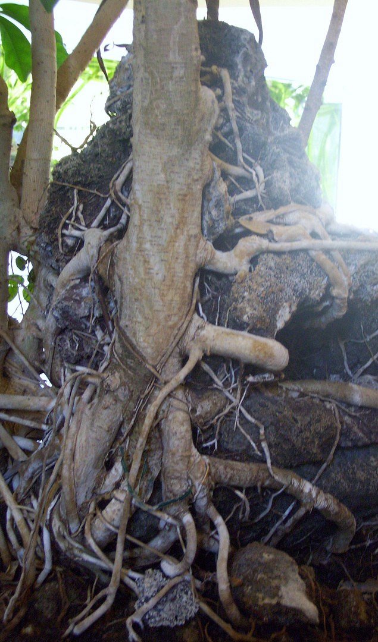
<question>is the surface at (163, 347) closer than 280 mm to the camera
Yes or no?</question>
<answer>No.</answer>
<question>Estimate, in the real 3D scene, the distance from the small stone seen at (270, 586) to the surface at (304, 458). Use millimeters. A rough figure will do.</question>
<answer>124</answer>
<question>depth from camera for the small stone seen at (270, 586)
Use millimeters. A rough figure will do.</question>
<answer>533</answer>
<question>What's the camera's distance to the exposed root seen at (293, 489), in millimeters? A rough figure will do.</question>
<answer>599</answer>
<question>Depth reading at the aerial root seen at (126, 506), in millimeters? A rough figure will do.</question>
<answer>550</answer>
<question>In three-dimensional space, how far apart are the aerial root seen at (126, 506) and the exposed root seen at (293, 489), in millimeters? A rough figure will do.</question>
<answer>155</answer>
